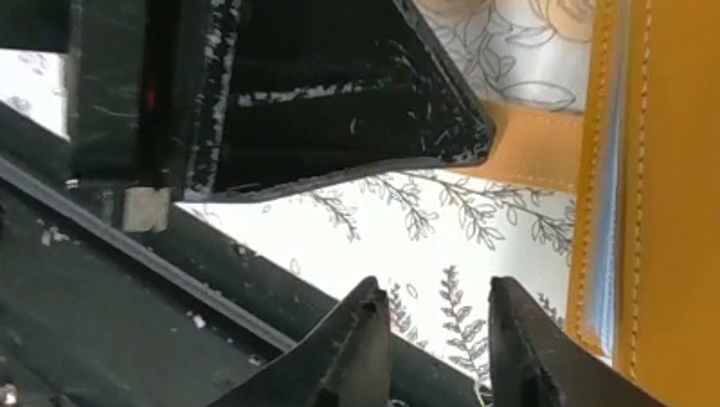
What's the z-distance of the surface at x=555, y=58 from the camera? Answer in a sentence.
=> The estimated depth of the surface at x=555, y=58 from the camera is 206 millimeters.
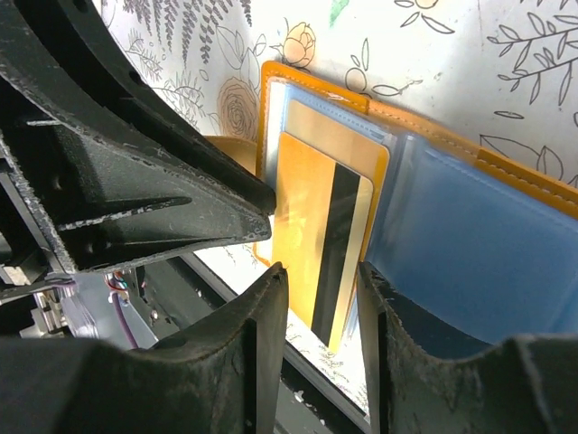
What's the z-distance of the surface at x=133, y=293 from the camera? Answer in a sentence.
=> The estimated depth of the surface at x=133, y=293 from the camera is 419 millimeters.
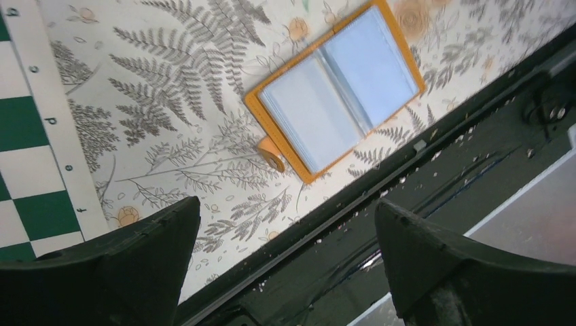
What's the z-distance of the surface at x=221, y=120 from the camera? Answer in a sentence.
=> The estimated depth of the surface at x=221, y=120 from the camera is 253 millimeters.
